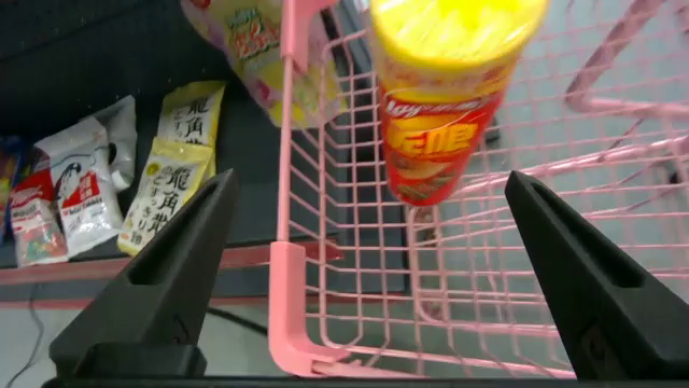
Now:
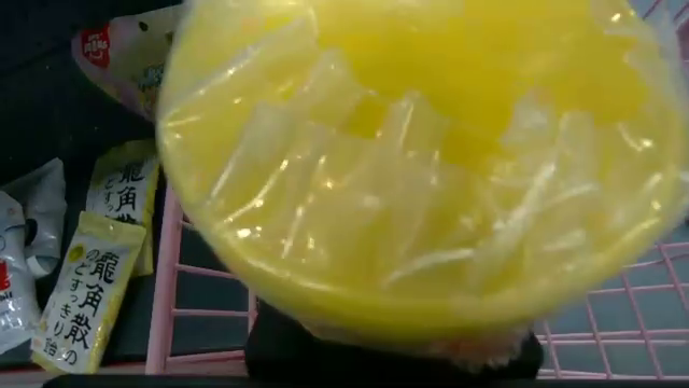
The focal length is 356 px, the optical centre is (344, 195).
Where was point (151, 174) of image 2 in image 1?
[214, 107]
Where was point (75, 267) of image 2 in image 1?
[153, 179]
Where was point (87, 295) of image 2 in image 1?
[165, 200]
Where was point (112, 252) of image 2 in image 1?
[184, 167]
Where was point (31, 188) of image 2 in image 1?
[110, 118]
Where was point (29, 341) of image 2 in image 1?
[117, 235]
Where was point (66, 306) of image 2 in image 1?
[147, 208]
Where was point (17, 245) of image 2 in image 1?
[104, 161]
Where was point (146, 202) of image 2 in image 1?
[211, 129]
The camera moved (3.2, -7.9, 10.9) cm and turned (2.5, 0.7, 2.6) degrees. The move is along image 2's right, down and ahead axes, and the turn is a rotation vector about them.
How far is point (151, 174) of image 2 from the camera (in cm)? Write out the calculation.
In image 1: (214, 107)
Lens distortion: small
With the camera's turn undone = (214, 107) rotated by (-2.5, -0.7, -2.6) degrees = (207, 129)
Parallax in x = 207 - 151 = 56 px
Pixels from centre = 207 - 344 = -137 px
Depth = (focal length * move right - pixels from centre * move ahead) / parallax = (356 * 3.2 - (-137) * 10.9) / 56 = (1139.2 - (-1493.3)) / 56 = 2632.5 / 56 = 47.0 cm
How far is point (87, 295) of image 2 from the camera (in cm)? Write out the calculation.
In image 1: (165, 200)
Lens distortion: small
With the camera's turn undone = (165, 200) rotated by (-2.5, -0.7, -2.6) degrees = (160, 224)
Parallax in x = 160 - 87 = 73 px
Pixels from centre = 160 - 344 = -184 px
Depth = (focal length * move right - pixels from centre * move ahead) / parallax = (356 * 3.2 - (-184) * 10.9) / 73 = (1139.2 - (-2005.6)) / 73 = 3144.8 / 73 = 43.1 cm
